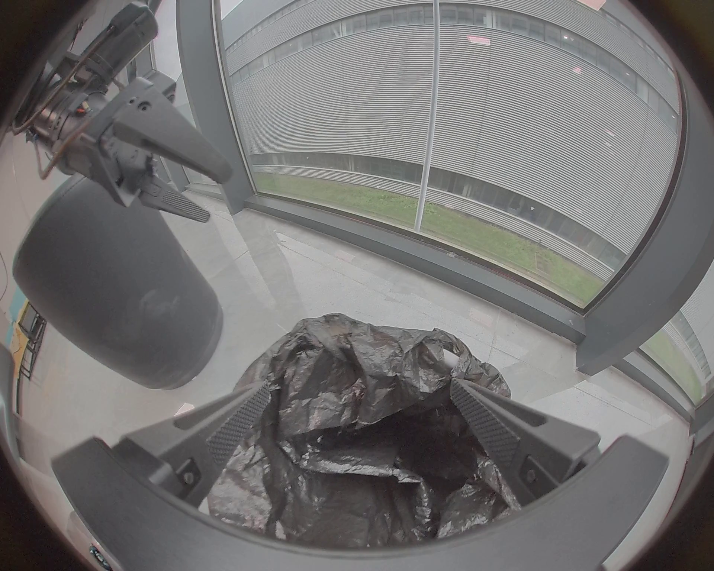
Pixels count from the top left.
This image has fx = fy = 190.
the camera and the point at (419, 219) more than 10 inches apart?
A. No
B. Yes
B. Yes

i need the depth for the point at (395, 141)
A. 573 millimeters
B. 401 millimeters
B. 401 millimeters

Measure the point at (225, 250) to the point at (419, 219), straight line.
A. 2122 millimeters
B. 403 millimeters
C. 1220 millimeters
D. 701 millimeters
D. 701 millimeters

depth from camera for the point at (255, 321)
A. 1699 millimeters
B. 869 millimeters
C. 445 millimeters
C. 445 millimeters

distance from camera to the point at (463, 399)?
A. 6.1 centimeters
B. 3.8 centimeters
A. 6.1 centimeters

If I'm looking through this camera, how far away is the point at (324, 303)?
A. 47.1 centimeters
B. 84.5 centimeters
A. 47.1 centimeters

